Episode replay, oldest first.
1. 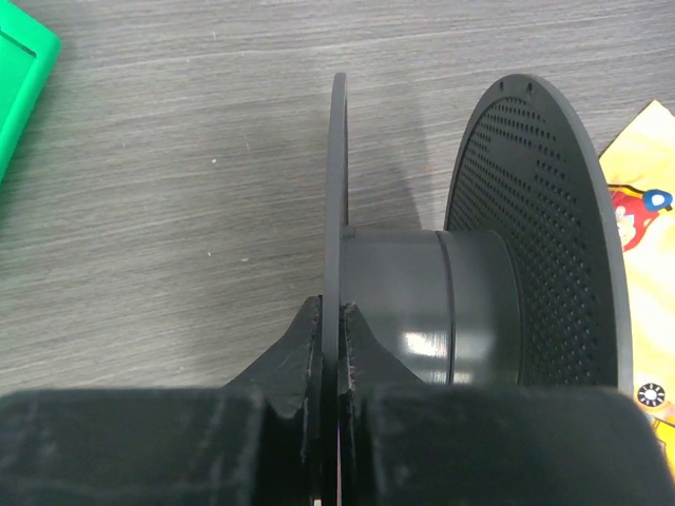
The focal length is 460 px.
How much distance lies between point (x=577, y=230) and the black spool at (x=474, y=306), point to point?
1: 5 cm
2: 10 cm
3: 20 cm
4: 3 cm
1

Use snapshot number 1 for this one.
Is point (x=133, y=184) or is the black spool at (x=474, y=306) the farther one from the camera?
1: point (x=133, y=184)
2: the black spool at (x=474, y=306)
1

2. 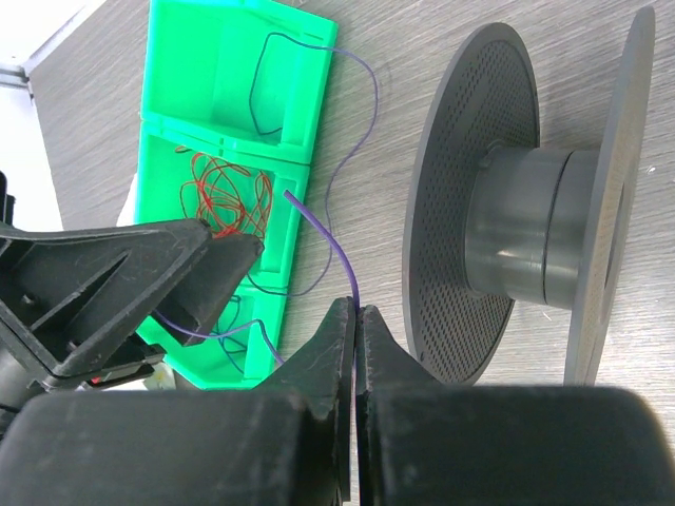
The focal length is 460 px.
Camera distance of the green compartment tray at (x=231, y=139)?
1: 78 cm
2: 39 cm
2

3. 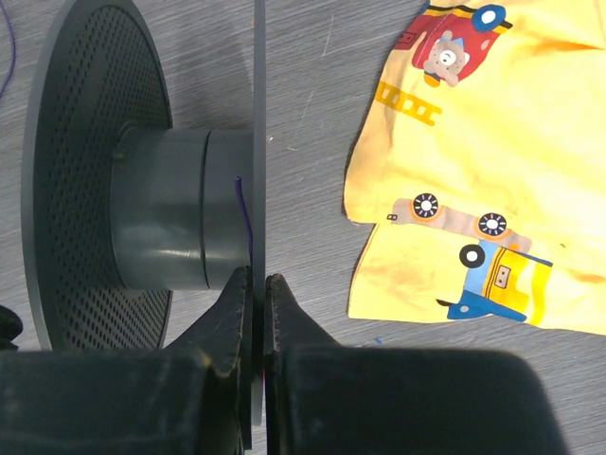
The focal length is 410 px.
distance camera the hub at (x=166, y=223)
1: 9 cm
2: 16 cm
2

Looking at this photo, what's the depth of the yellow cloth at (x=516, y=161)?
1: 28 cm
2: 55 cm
1

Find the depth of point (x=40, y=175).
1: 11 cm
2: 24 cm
1

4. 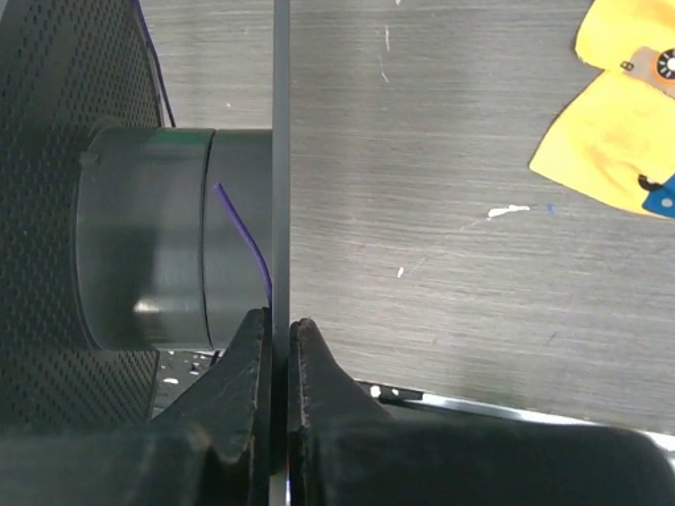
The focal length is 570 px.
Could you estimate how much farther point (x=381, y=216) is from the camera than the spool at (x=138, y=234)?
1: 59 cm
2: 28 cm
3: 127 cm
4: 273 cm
2

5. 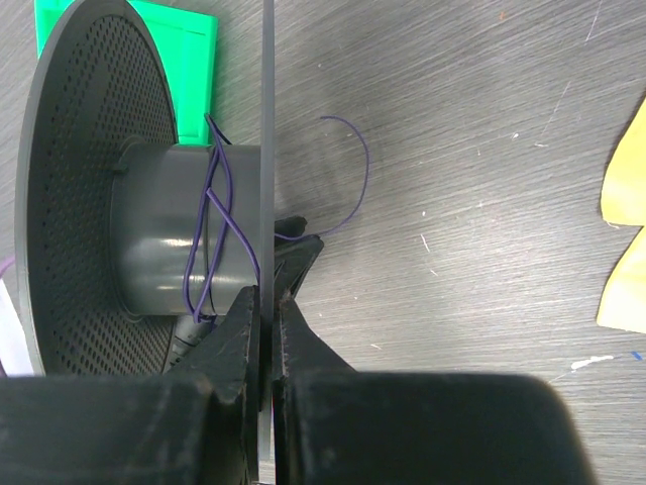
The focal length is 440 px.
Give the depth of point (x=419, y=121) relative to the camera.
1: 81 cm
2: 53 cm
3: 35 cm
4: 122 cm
3

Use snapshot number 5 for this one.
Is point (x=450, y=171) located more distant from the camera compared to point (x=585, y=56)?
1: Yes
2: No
1

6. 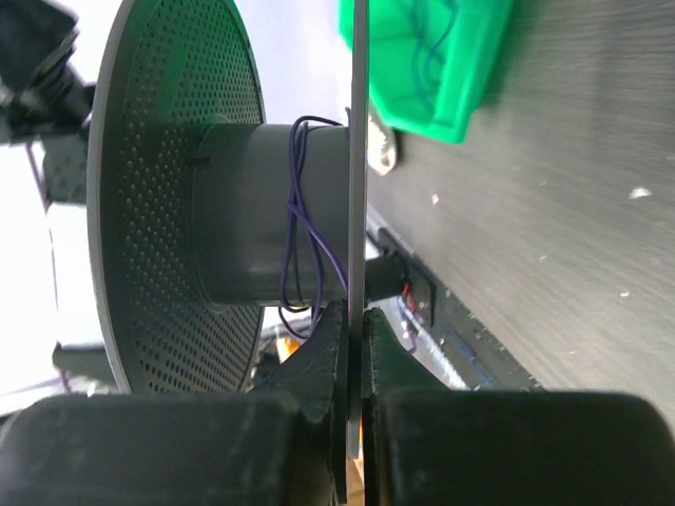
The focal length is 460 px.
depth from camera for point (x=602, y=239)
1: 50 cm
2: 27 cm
2

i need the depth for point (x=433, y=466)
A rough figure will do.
3 cm

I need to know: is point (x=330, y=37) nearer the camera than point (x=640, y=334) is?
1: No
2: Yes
1

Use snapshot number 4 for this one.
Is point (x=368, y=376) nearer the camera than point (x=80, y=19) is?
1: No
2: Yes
1

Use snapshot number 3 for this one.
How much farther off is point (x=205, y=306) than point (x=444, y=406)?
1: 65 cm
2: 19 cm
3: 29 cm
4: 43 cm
3

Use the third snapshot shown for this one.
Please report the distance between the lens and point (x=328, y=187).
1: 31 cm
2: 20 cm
1

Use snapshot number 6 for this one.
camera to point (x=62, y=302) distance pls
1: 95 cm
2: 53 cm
2

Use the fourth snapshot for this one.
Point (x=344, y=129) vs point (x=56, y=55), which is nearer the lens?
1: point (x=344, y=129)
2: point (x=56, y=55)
2

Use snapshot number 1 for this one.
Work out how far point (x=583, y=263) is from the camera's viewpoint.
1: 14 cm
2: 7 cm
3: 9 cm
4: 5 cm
1

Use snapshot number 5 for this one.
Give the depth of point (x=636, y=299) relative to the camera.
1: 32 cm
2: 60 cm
1

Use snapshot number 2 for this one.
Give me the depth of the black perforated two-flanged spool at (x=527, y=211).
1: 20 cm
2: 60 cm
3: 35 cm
1

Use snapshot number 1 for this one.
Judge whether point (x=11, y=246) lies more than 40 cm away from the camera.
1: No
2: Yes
1

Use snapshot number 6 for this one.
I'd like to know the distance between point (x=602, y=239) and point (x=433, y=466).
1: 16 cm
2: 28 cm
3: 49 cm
2

